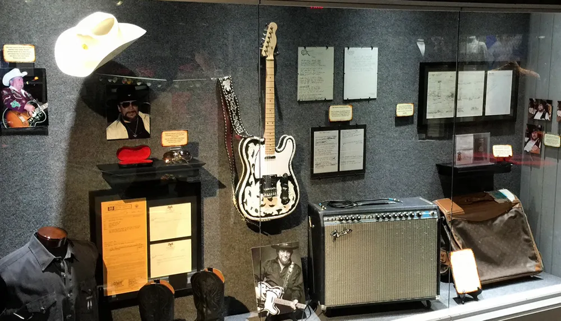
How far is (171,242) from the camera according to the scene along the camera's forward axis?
2.24 m

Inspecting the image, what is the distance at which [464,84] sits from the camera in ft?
8.80

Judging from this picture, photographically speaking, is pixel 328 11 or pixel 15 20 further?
pixel 328 11

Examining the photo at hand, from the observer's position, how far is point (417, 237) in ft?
8.36

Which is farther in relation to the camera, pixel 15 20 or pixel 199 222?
pixel 199 222

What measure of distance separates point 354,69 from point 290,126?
39cm

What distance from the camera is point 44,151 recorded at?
6.62 feet

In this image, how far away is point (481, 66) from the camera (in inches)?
107

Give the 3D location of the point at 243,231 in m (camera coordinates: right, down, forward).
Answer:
(-0.16, 0.30, 2.37)

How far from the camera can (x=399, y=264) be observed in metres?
2.54

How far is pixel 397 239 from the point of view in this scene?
253 cm

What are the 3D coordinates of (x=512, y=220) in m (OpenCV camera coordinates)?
(1.18, 0.31, 2.86)

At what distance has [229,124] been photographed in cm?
227

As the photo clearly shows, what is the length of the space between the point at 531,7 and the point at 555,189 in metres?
0.96

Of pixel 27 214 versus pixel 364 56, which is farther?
pixel 364 56

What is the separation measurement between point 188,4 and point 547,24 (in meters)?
1.83

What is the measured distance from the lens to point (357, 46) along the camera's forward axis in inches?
96.7

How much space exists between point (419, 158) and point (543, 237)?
0.88 metres

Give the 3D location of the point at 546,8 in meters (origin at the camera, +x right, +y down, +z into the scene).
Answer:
(1.33, -0.76, 2.80)

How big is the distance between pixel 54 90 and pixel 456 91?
1776mm

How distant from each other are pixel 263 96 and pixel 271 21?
1.01 feet
